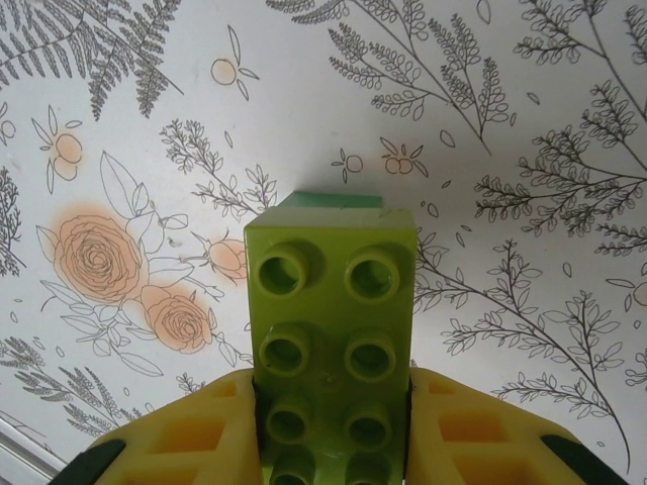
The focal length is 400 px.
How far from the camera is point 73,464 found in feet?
0.191

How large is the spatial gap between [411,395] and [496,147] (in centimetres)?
8.5

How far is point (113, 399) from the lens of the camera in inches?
7.13

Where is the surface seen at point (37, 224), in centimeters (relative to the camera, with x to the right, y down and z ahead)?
(-11.6, -0.7, 15.7)

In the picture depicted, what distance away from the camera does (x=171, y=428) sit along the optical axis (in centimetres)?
6.9

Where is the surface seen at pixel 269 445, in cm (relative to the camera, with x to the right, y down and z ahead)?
(-1.2, 4.4, 8.4)

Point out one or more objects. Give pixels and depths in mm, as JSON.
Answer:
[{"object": "lime lego brick", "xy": [332, 333], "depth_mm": 79}]

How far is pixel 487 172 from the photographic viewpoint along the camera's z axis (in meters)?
0.127

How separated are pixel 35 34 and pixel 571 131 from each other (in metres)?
0.179

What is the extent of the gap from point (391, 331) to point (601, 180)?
9.4 centimetres

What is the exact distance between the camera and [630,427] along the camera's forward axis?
0.489ft

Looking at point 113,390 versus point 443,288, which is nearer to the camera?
point 443,288

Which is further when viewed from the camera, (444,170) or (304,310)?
(444,170)

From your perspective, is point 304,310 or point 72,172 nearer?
point 304,310

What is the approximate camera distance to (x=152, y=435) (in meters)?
0.065

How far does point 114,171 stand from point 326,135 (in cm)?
8.0

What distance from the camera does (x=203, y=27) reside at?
125 mm

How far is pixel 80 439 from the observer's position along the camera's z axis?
19.3cm
